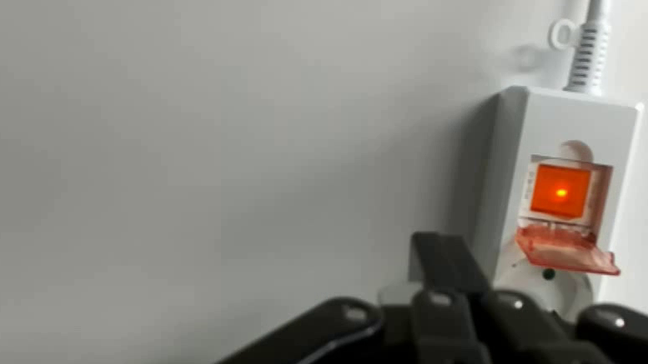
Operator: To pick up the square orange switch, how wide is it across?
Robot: 2.2 cm.
